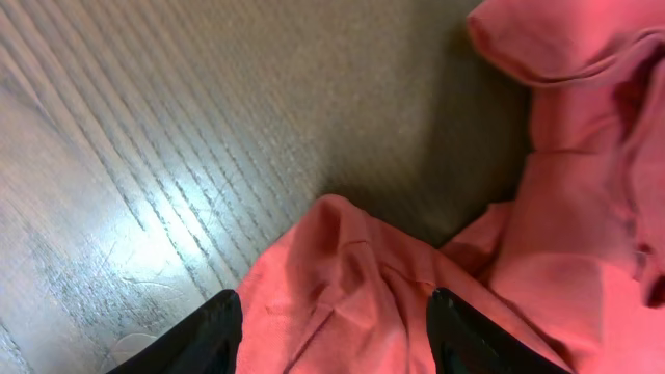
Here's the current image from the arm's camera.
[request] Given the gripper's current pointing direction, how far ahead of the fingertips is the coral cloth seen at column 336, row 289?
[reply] Around 2.5 cm.
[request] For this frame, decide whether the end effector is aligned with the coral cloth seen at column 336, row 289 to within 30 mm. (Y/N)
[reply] Y.
